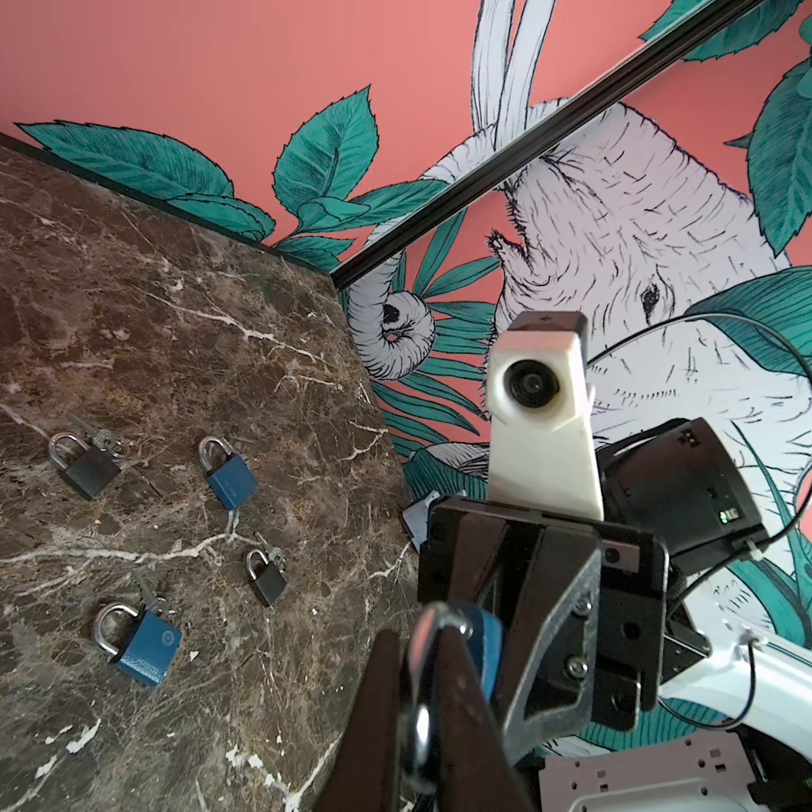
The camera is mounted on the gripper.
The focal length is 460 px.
Question: Is the blue padlock at pixel (151, 647) more or less of a hazard to an arm working on the right side of the view than to one on the left?
Answer: Less

Question: From the camera's own point of view, is the dark padlock at pixel (93, 469) toward its right or left?
Answer: Left

